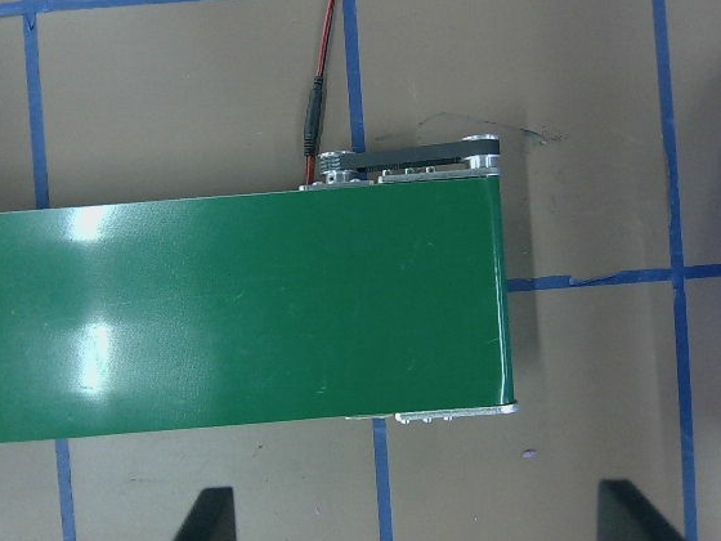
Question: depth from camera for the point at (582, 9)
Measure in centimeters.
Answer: ~44.7 centimeters.

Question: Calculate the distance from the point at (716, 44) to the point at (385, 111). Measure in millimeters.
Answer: ~258 millimeters.

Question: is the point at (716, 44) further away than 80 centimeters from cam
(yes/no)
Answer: No.

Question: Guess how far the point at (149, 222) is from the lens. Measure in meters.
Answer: ~0.389 meters.

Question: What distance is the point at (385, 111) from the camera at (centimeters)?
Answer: ~45.0 centimeters.

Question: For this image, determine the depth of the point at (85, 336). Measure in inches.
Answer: ~15.4 inches.

